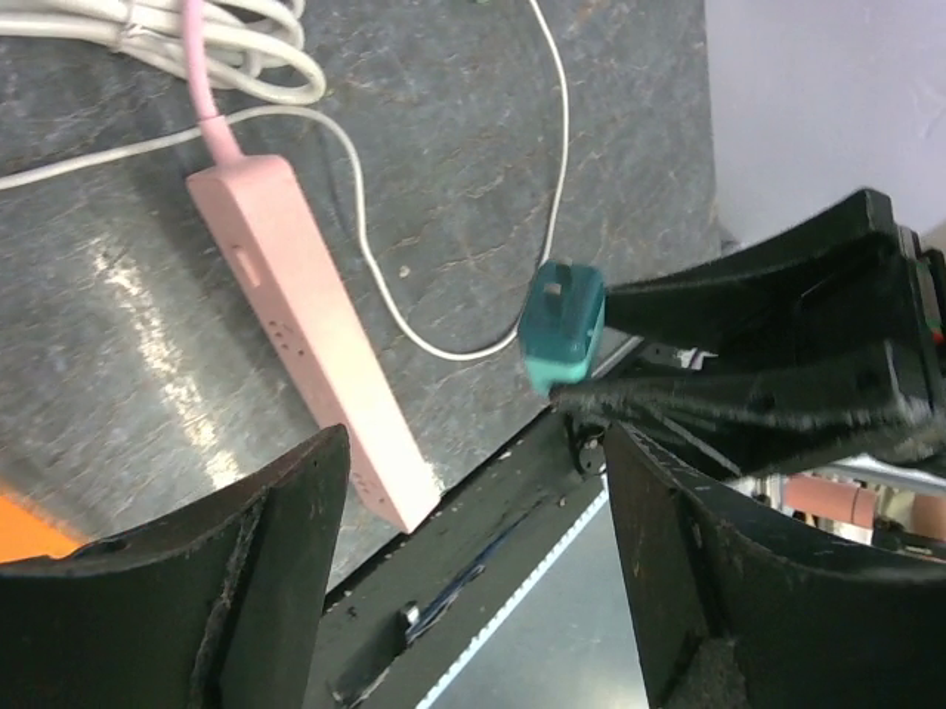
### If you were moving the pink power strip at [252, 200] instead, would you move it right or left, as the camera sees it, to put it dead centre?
right

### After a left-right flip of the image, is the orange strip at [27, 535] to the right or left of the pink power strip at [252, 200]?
right

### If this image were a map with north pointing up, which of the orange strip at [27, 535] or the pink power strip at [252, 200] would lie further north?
the pink power strip

